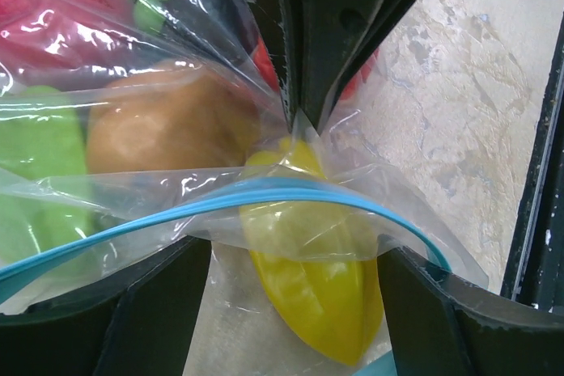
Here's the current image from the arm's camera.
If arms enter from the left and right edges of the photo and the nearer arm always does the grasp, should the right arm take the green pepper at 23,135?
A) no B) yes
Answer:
A)
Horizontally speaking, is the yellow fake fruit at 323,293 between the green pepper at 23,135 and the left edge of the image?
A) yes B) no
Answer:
B)
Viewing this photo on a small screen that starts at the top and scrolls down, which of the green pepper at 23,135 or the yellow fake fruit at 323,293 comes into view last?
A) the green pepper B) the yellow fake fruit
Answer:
B)
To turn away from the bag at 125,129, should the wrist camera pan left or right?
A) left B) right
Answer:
B)
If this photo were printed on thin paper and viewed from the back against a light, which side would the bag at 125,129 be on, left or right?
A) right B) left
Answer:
A)
